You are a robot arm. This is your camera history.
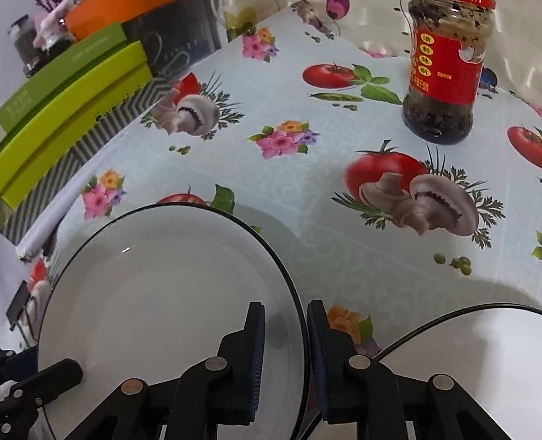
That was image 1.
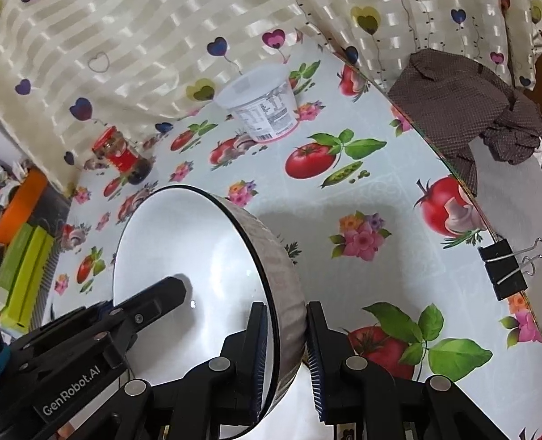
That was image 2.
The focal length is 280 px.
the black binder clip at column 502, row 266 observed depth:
7 in
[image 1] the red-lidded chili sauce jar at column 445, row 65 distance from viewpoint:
6 in
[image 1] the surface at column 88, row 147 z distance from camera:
12 in
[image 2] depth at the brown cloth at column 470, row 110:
17 in
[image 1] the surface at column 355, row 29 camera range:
12 in
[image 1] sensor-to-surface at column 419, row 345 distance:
4 in
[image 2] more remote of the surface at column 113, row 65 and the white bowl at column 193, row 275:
The surface at column 113, row 65
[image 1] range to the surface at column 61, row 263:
8 in
